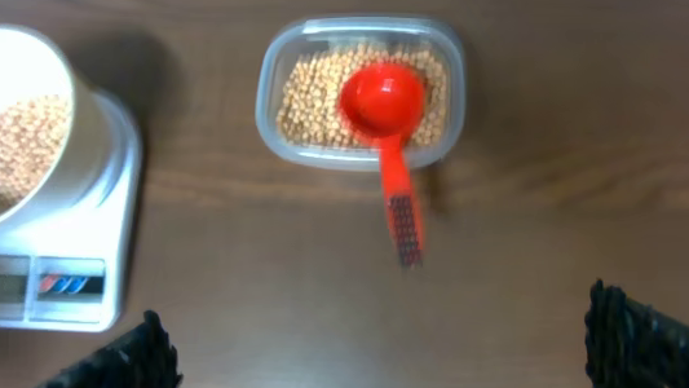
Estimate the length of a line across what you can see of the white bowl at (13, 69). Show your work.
Actual span: about 14.3 cm
Edge pixels: (33, 31), (33, 216)
Span in pixels = 216 - 31 = 185 px
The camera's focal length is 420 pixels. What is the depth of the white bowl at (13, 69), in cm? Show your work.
Distance = focal length * actual span / span in pixels = 420 * 14.3 / 185 = 32.5 cm
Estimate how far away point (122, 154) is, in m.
0.376
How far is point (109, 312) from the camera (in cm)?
35.6
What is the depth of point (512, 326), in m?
0.338
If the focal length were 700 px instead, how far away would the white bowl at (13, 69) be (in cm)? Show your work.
Distance = focal length * actual span / span in pixels = 700 * 14.3 / 185 = 54.1 cm
